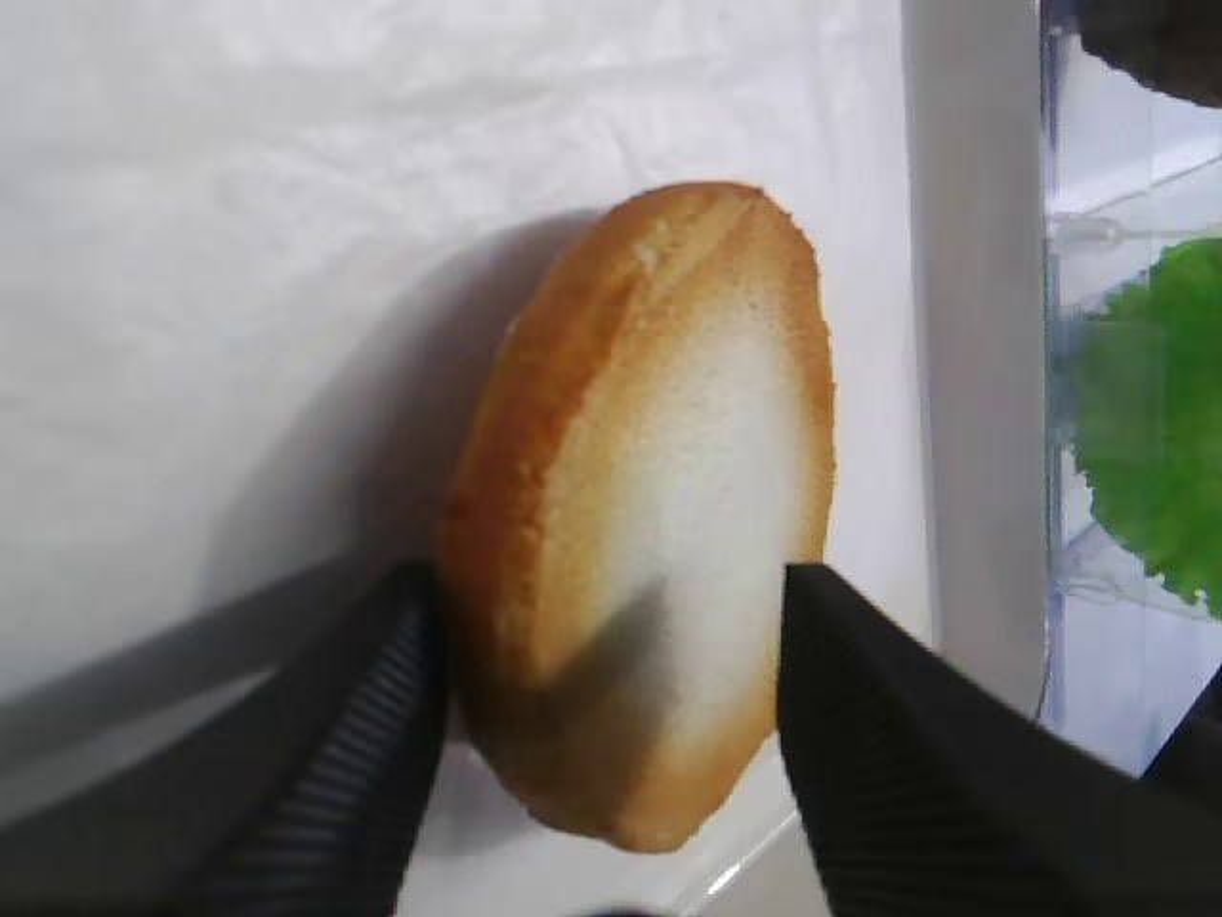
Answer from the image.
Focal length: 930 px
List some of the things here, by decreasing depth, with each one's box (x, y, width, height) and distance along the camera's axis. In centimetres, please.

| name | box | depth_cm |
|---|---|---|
| clear plastic container | [1043, 4, 179, 768] | 27.2 |
| green lettuce | [1073, 239, 149, 365] | 25.2 |

